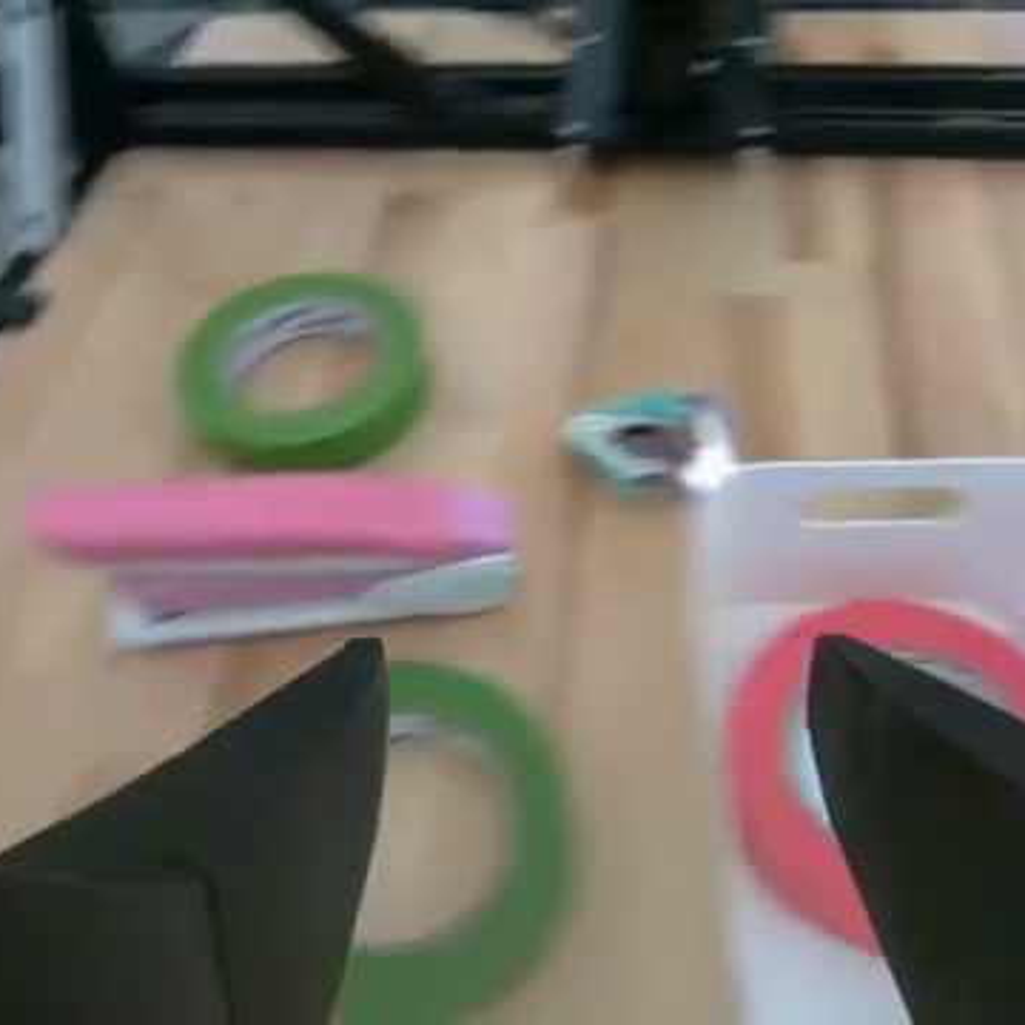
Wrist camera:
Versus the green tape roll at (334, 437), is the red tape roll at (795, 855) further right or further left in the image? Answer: right
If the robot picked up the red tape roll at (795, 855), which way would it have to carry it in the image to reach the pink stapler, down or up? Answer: up
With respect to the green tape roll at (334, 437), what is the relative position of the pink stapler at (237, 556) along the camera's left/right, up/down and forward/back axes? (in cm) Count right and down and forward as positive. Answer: -1.9, +5.0, -8.0
